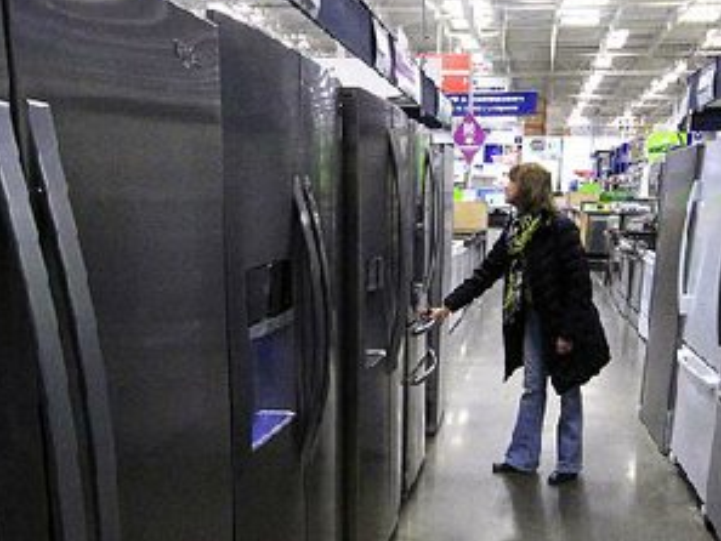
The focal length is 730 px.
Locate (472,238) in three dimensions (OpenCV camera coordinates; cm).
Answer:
(166, -40, 1049)

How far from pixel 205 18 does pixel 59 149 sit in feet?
1.98

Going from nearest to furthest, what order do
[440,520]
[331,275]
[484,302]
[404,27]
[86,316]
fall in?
[86,316], [331,275], [440,520], [484,302], [404,27]

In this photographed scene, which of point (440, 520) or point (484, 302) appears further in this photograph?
point (484, 302)

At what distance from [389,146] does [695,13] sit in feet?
37.4

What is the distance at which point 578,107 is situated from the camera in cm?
2409

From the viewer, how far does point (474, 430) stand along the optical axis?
4754mm

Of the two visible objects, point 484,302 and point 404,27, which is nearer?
point 484,302

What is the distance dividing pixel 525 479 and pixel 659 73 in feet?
52.5

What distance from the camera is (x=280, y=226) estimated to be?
1.81m

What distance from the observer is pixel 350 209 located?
2.32 metres

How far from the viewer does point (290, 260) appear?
6.19 feet

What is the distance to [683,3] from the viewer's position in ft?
36.7

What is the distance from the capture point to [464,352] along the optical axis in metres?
7.28

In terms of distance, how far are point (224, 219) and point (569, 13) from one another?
12298 mm

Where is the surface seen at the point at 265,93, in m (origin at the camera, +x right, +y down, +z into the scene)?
(-0.20, -0.38, 1.69)

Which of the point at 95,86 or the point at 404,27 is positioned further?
the point at 404,27

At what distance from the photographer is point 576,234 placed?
347 centimetres

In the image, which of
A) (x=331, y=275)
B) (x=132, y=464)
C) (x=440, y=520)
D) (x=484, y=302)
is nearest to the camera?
(x=132, y=464)

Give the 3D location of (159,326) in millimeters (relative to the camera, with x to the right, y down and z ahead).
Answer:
(-318, 98, 1213)

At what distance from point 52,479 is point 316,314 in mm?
1032

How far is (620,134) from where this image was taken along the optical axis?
83.9ft

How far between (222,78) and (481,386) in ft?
15.7
